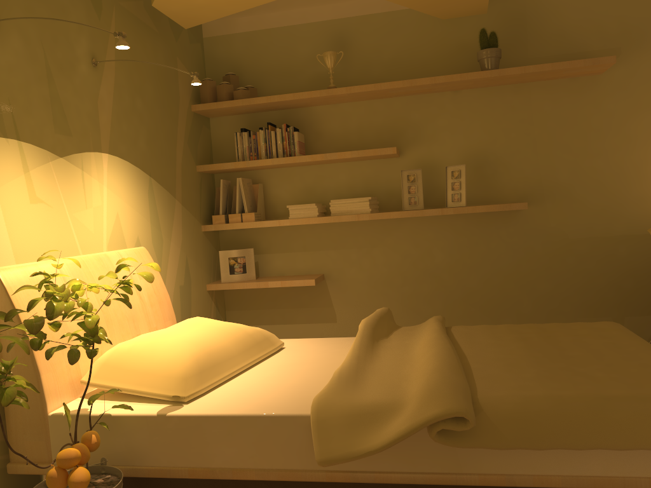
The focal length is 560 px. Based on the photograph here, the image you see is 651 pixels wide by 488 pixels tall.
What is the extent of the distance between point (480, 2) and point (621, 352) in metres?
2.20

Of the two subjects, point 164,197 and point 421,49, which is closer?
point 164,197

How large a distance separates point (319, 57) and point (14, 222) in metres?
2.38

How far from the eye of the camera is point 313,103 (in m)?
3.76

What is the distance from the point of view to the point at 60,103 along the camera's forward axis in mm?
2423

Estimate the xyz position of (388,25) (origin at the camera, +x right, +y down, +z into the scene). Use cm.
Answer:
(42, -145, 375)

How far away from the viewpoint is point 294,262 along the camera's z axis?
13.1ft

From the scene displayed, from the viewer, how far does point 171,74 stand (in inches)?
137

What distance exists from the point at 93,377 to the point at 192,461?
1.75ft

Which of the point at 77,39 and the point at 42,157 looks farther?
the point at 77,39

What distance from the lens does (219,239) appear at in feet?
13.3

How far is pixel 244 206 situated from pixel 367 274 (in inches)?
37.6

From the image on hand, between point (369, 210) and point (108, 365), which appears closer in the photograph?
point (108, 365)

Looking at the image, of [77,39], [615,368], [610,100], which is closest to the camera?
[615,368]

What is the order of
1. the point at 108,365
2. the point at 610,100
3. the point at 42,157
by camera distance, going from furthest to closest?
the point at 610,100 > the point at 42,157 > the point at 108,365

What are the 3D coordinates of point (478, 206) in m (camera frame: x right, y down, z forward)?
(0.93, -0.23, 3.42)

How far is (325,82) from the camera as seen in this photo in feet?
12.6

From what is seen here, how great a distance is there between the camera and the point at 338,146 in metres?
3.87

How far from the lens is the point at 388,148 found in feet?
11.5

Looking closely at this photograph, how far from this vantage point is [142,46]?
3.15m

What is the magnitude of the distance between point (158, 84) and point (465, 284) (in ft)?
7.57

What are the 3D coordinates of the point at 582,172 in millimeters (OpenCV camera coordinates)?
(1629, -453, 3571)

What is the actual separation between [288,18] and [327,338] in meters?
2.31
